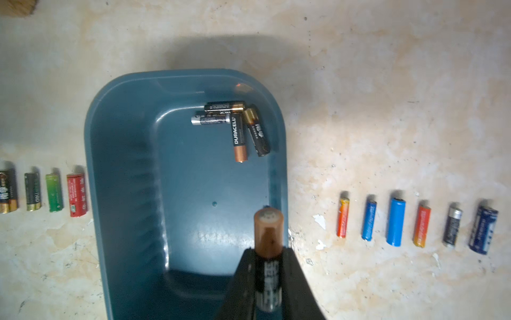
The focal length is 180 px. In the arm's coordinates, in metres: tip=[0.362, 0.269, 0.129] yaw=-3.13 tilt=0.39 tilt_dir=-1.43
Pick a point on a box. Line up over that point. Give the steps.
Box: at (179, 180)
Going straight down, the gripper lands at: (261, 259)
Error right in the picture ≈ -0.103 m
Error up in the picture ≈ 0.016 m
Picture right, in the arm's axes = (cos(yaw), sin(yaw)) = (cos(-3.13), sin(-3.13)) = (-1.000, -0.012)
Picture up, in the arm's axes = (-sin(yaw), cos(yaw)) = (0.012, -1.000)
Move = error right × picture right + error up × picture up = -0.103 × (-1.000, -0.012) + 0.016 × (0.012, -1.000) = (0.103, -0.015) m
Goal = tip + move = (0.362, 0.269) + (0.103, -0.015) = (0.465, 0.254) m
Distance to move = √(0.103² + (-0.015)²) = 0.104 m
Lined up to begin with (within 0.02 m)? 0.104 ≥ 0.02, so no
